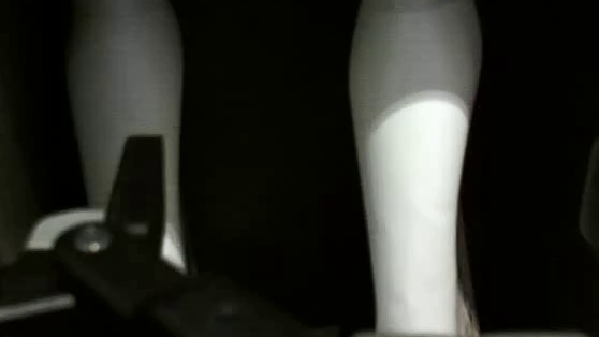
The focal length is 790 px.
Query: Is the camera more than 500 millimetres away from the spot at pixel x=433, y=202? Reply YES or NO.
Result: NO
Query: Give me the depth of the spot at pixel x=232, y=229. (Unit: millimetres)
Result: 386 millimetres
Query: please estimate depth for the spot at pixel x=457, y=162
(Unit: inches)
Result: 9 inches
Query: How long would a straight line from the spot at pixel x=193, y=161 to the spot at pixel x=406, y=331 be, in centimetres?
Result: 16 centimetres
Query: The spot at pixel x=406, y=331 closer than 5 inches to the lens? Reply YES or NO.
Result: NO
